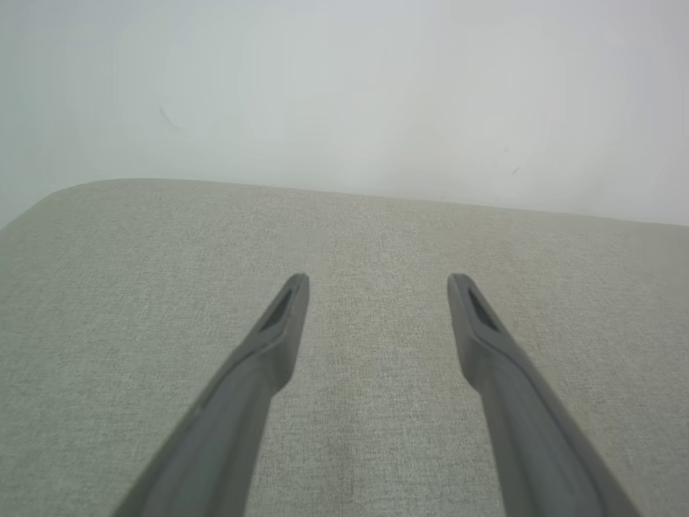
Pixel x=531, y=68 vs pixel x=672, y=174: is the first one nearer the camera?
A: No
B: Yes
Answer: B
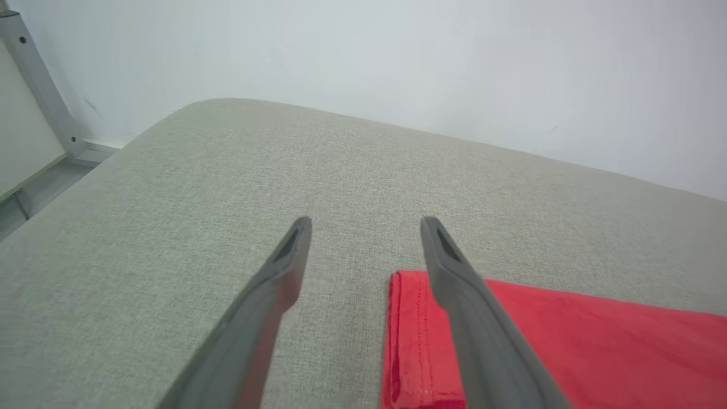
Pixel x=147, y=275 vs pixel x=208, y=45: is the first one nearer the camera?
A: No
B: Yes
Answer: B
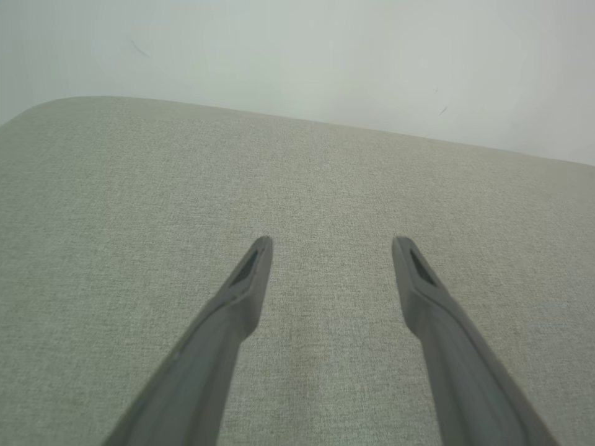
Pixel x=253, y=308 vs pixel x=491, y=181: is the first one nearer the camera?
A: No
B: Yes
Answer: B
